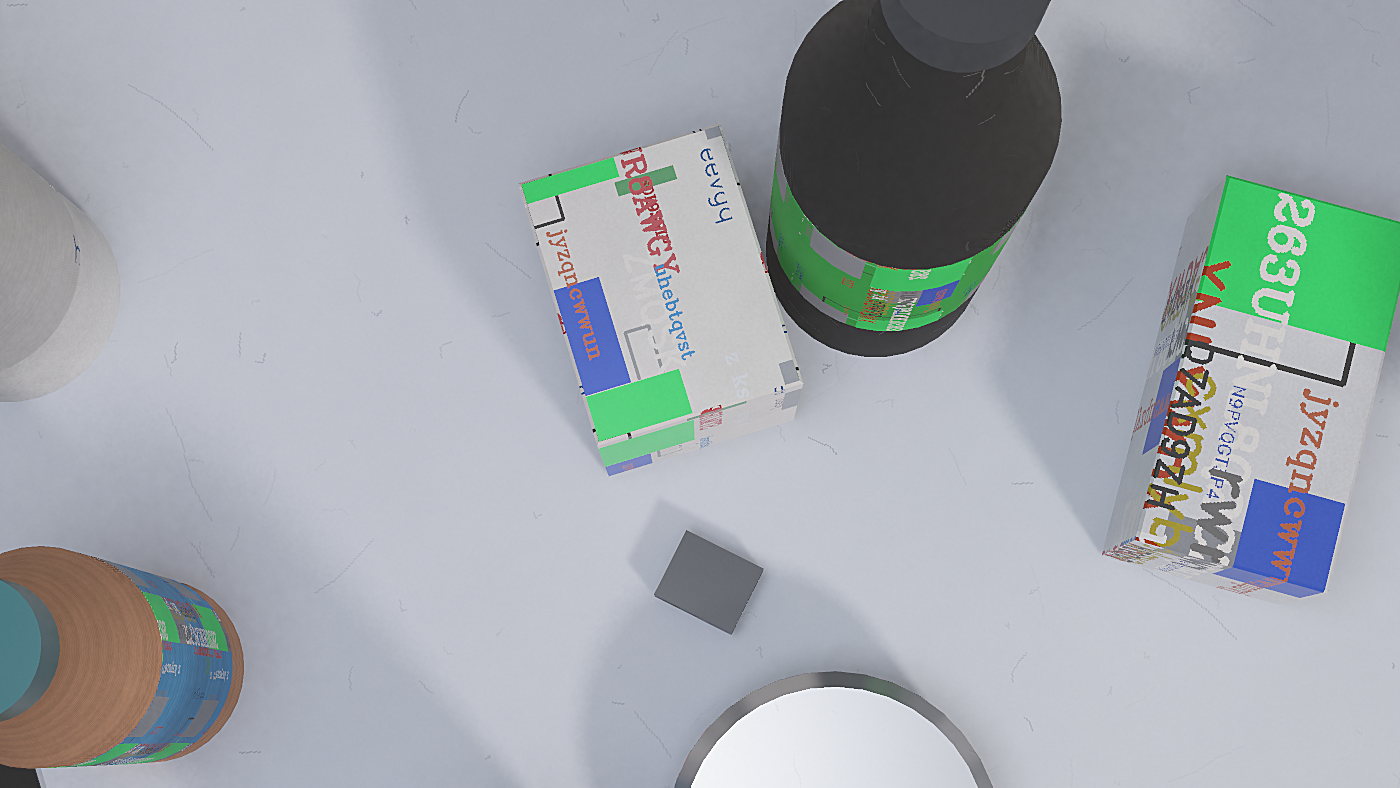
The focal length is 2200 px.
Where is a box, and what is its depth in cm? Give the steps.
Location: (1259, 393)
Edge pixels: (1211, 585), (1310, 198)
Apparent span = √((1310 − 1211)² + (585 − 198)²) = 399 px
Actual span ≈ 10.3 cm
Distance = focal length × actual span ÷ apparent span = 2200 × 10.3 ÷ 399 = 56.8 cm
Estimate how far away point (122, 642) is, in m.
0.48
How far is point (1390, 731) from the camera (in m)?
0.59
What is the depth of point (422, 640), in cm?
59.3
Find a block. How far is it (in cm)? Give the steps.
Location: (708, 582)
Edge pixels: (670, 563), (747, 601)
Apparent span = √((747 − 670)² + (601 − 563)²) = 86 px
Actual span ≈ 2.3 cm
Distance = focal length × actual span ÷ apparent span = 2200 × 2.3 ÷ 86 = 58.8 cm
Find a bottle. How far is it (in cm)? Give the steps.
Location: (906, 164)
Edge pixels: (776, 158), (1038, 187)
Apparent span = √((1038 − 776)² + (187 − 158)²) = 264 px
Actual span ≈ 5.8 cm
Distance = focal length × actual span ÷ apparent span = 2200 × 5.8 ÷ 264 = 48.3 cm
